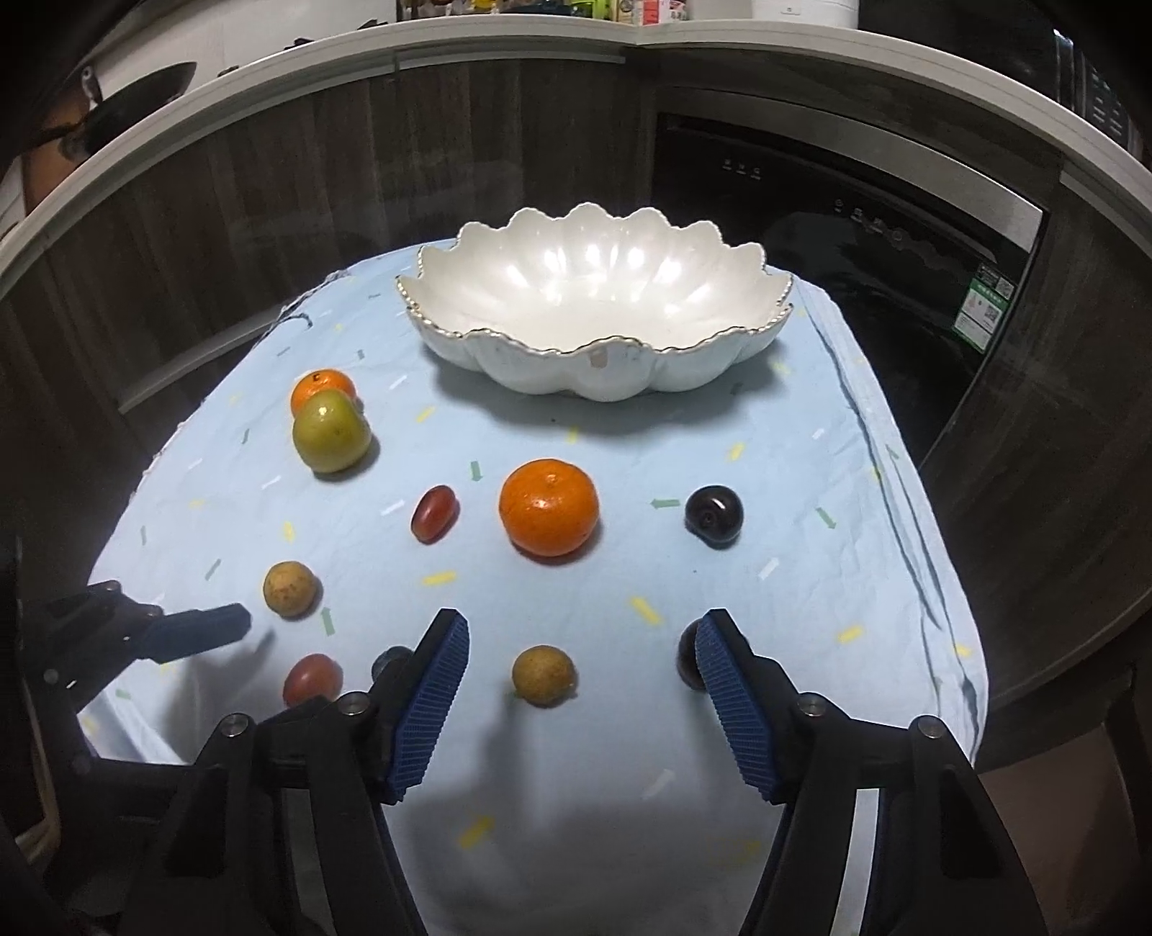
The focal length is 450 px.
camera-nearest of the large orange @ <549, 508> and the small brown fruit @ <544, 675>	The small brown fruit.
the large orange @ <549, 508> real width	4.4 cm.
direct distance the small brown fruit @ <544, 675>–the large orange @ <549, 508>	6.9 cm.
